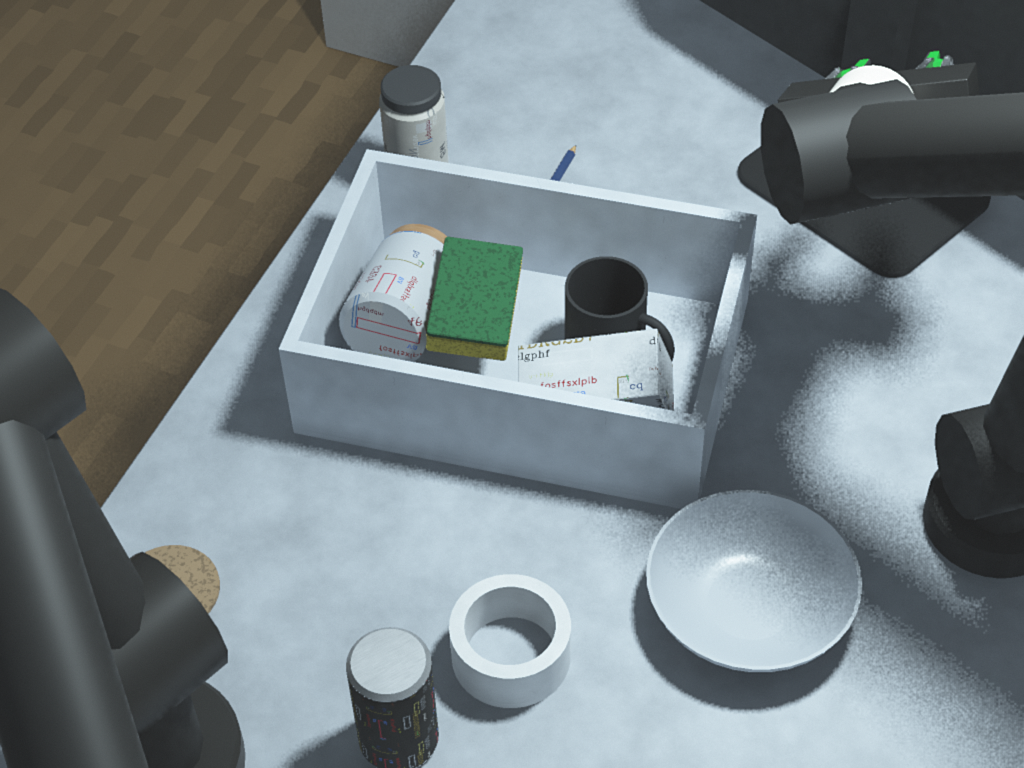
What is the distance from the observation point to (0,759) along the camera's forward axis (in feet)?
5.030

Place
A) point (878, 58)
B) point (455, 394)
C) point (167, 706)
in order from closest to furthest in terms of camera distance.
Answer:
point (167, 706) → point (455, 394) → point (878, 58)

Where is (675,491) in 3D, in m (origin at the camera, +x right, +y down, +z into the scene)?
(0.145, 0.095, 1.660)

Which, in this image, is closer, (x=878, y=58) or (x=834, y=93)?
(x=834, y=93)

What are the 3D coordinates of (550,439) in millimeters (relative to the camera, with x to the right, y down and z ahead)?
(34, 49, 1649)

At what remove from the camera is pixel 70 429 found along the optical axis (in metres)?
2.795

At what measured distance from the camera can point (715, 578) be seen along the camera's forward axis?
63.99 inches

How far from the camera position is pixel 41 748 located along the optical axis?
3.846 ft

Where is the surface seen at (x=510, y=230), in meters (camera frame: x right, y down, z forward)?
(-0.001, -0.149, 1.824)

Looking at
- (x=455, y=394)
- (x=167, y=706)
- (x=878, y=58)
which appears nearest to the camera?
(x=167, y=706)

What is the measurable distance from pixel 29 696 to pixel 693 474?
2.161 feet

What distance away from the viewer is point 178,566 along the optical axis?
5.397 ft

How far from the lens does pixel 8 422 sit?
4.050 feet

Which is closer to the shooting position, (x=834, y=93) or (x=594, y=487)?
(x=834, y=93)

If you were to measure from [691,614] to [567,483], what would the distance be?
175 mm

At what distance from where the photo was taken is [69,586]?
121.3 cm

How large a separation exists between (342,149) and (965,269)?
152.8 cm

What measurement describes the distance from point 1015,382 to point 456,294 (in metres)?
0.507

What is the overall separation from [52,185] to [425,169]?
150.5cm

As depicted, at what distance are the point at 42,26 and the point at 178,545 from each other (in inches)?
77.75

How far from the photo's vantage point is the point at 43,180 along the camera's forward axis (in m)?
3.132

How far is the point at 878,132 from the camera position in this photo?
4.421 ft
